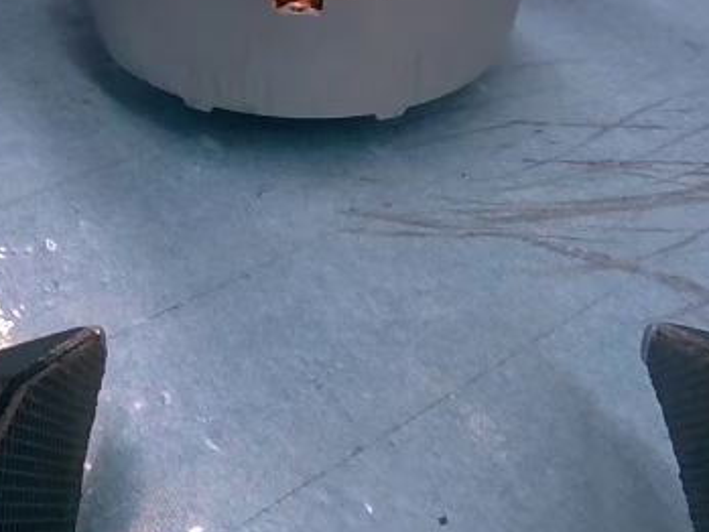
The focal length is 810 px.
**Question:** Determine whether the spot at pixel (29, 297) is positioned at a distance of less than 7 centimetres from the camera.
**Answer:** No.

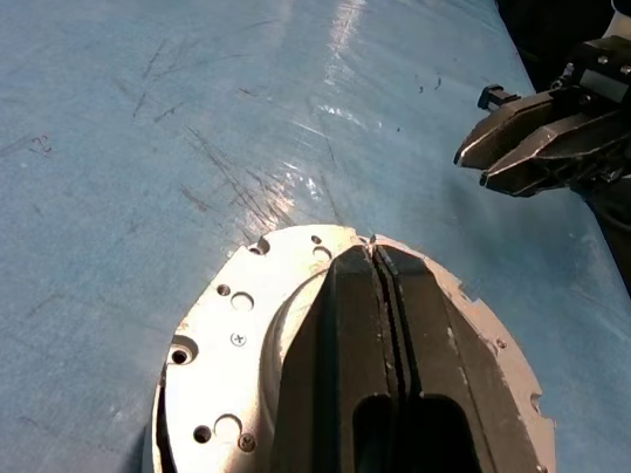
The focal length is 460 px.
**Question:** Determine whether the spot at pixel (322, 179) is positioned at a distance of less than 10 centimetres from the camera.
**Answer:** No.

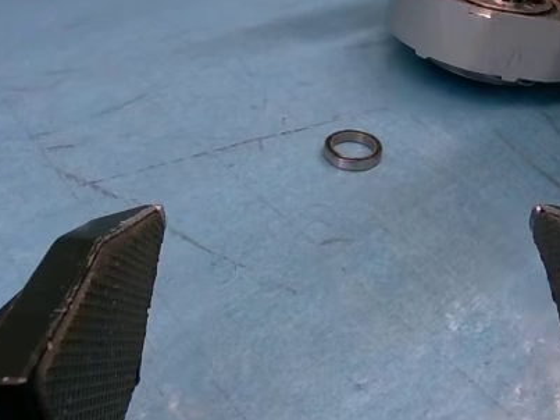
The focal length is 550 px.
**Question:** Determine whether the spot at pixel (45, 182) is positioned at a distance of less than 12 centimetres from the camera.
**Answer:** No.

